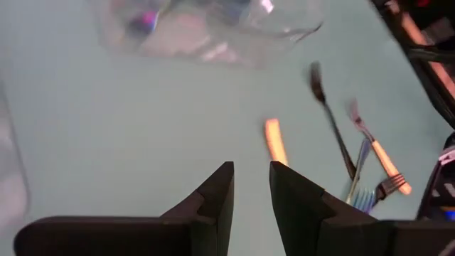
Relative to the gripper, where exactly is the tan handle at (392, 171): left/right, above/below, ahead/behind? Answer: right by 28.1 cm, down by 15.3 cm and forward by 26.2 cm
